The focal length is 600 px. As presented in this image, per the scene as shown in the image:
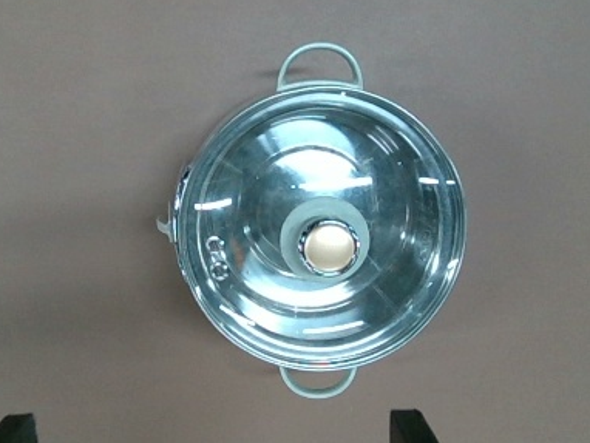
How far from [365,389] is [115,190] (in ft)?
1.135

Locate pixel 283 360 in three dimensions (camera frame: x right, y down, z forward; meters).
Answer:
(-0.011, 0.119, 0.516)

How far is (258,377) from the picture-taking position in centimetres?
65.7

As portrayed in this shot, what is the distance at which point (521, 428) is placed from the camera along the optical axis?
68.9 centimetres

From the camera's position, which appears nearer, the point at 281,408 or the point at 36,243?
the point at 36,243

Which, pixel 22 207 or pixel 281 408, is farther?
pixel 281 408

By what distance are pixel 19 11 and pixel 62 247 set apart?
9.61 inches

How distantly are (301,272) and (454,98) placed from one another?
0.899 ft

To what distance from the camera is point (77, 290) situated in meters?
0.626

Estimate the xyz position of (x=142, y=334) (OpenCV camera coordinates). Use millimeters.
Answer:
(-165, 122, 639)

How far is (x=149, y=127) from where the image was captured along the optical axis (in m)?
0.602

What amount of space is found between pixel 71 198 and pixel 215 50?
213 millimetres

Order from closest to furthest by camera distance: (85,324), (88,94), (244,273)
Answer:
(244,273), (88,94), (85,324)

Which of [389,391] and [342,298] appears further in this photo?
[389,391]

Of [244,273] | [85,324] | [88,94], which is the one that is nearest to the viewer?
[244,273]

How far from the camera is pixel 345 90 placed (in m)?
0.488

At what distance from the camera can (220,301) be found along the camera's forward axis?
512 millimetres

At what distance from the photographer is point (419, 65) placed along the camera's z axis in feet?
2.007

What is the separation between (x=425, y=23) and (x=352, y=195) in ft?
0.626

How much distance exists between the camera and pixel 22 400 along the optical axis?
0.641m

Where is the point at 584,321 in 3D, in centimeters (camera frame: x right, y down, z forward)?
(31.4, 10.9, 67.2)

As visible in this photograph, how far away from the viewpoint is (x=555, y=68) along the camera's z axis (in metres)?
0.622

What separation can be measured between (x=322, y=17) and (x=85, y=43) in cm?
23.9
